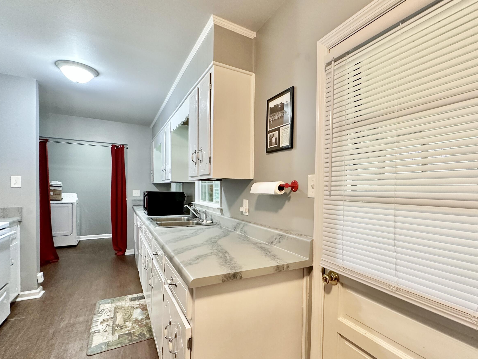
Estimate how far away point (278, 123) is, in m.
1.529
